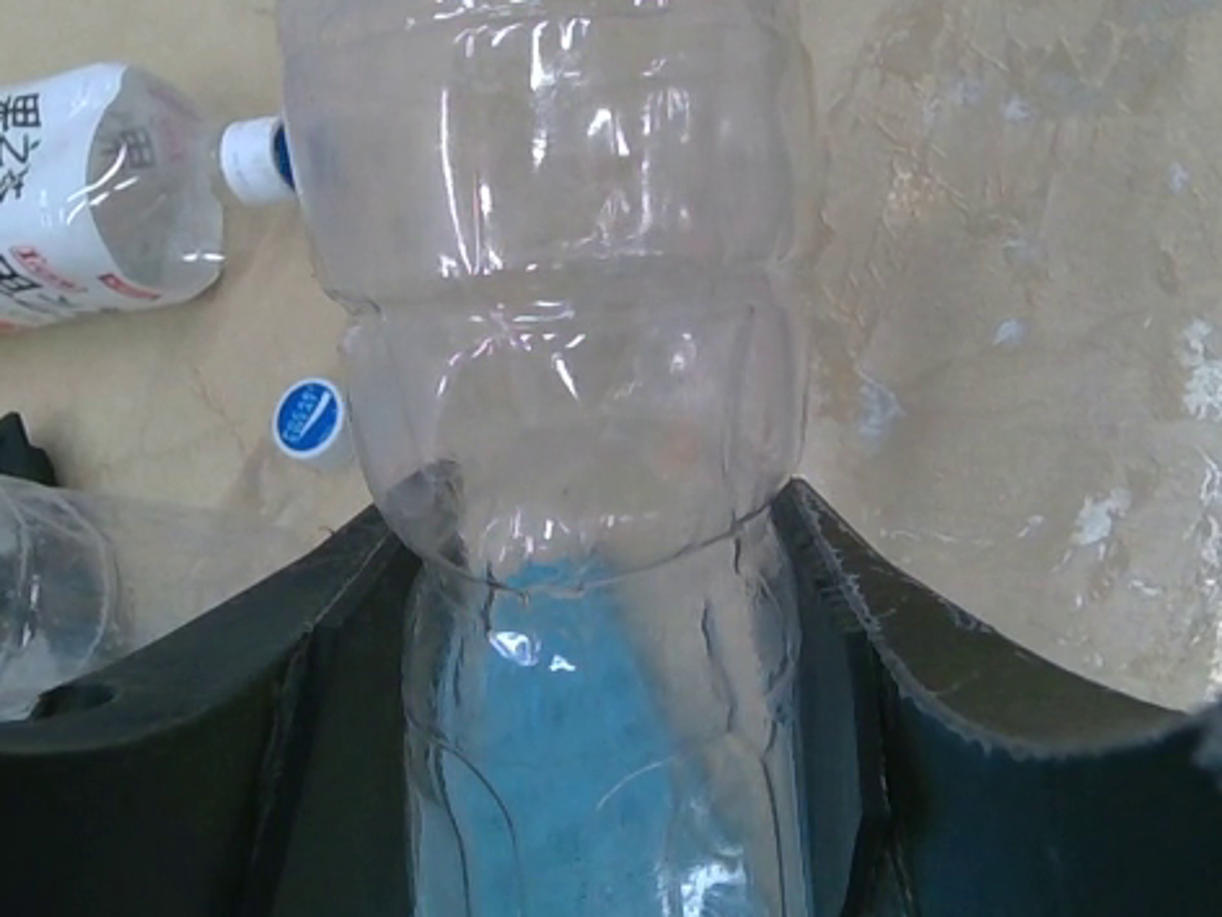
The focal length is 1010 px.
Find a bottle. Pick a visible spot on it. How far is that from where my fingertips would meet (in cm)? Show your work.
Where the fingertips would meet: pixel (613, 493), depth ≈ 14.8 cm
Bottle: pixel (34, 203), depth ≈ 33.8 cm
Forward = object depth - fingertip depth = 33.8 - 14.8 = 19.0 cm
Right of the fingertips ≈ -20.7 cm
Down from the fingertips ≈ -6.6 cm
Distance = √(forward² + right² + down²) = √(19.0² + (-20.7)² + (-6.6)²) = 28.9 cm
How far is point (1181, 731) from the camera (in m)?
0.039
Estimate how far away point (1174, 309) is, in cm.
29.3
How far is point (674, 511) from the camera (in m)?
0.092
